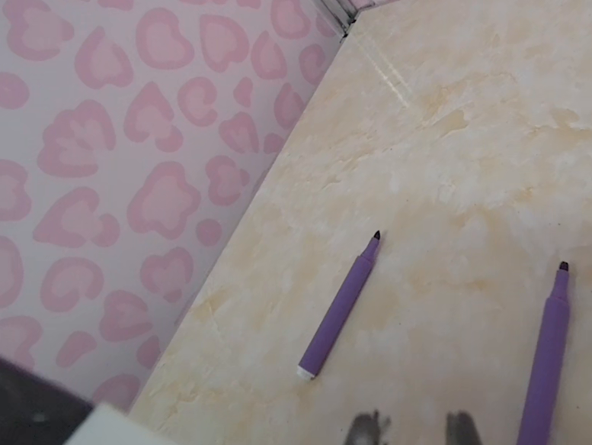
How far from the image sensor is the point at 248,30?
727mm

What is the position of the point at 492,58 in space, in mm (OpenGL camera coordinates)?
(196, 152, -467)

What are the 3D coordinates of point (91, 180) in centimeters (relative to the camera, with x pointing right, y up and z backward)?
(-22.1, 5.0, -64.1)

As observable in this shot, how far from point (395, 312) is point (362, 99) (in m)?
0.284

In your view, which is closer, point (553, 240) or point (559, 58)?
point (553, 240)

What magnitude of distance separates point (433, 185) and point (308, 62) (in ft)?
1.377

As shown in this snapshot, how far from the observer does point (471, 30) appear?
1.690 ft

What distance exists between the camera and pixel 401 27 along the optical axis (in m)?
0.628

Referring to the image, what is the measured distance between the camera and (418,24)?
1.968ft

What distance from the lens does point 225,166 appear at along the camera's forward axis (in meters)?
0.730

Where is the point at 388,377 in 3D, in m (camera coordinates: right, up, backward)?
(0.070, -0.101, -0.372)

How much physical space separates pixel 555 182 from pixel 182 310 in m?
0.507

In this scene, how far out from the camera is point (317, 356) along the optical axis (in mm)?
420

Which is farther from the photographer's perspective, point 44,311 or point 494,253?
point 44,311

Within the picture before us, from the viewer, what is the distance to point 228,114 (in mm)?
723

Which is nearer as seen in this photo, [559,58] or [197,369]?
[559,58]

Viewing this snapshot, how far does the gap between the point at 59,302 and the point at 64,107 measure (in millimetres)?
198

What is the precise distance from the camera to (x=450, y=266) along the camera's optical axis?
379mm

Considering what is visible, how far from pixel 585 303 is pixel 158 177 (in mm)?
527

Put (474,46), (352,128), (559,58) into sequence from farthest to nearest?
(352,128) → (474,46) → (559,58)

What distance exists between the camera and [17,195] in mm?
604

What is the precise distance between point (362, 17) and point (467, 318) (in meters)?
0.510

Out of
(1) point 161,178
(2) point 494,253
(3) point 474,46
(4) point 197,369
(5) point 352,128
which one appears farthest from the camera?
(1) point 161,178
